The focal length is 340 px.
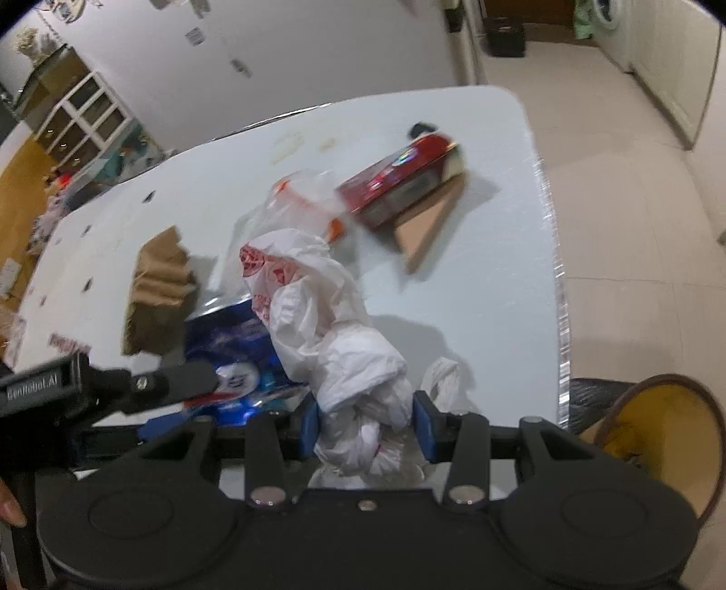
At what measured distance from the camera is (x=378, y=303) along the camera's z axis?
0.221 m

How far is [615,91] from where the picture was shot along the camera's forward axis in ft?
3.983

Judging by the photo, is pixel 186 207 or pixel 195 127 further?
pixel 195 127

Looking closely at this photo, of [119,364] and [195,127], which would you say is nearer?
[119,364]

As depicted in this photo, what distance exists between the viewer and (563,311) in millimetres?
180

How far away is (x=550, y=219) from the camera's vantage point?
0.676ft

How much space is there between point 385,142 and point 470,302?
0.185 meters

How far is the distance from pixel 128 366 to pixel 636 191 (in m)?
1.559

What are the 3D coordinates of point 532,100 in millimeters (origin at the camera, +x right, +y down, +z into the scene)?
(827, -1100, 1331)

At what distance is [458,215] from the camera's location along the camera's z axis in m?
0.230

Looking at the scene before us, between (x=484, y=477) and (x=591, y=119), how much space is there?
5.950 feet

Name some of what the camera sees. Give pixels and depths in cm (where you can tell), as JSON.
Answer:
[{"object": "white table", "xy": [477, 291], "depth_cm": 20.3}, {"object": "cardboard triangle", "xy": [425, 223], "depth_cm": 21.8}, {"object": "yellow-lined bin", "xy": [658, 436]}]

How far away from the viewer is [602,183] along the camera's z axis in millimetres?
1025

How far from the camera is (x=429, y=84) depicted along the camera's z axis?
75.9 centimetres

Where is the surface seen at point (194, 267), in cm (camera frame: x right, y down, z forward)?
(-17.7, -4.7, 30.5)

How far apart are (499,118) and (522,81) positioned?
5.791 ft

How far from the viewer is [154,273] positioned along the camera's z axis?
0.754 ft

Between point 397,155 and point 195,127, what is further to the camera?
point 195,127
